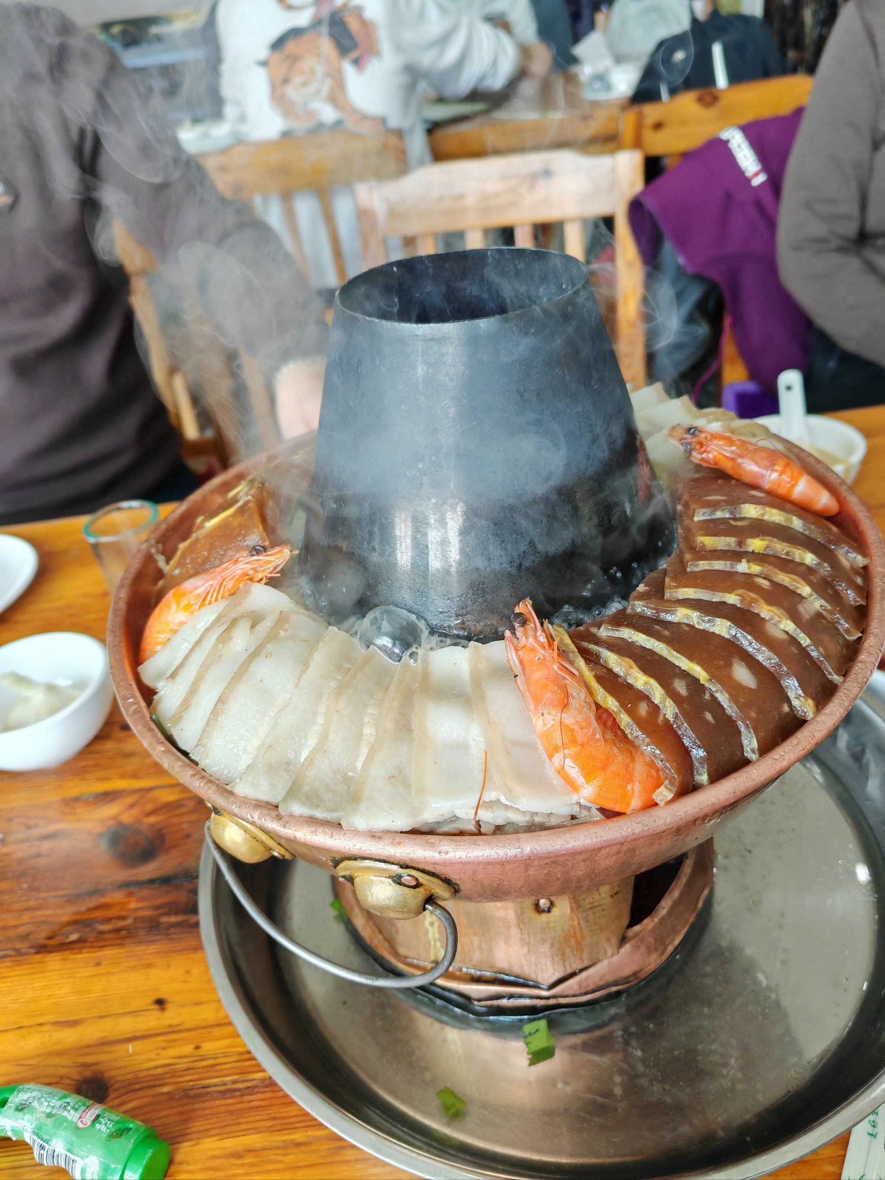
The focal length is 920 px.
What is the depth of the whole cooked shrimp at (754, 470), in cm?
42.2
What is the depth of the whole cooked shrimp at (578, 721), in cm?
32.1
